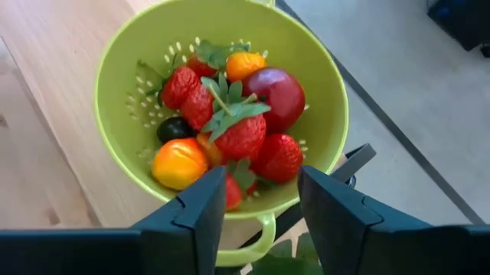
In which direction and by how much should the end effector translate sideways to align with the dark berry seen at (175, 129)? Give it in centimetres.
Left 5.5 centimetres
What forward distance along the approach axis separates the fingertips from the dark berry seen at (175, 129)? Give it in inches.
2.5 inches
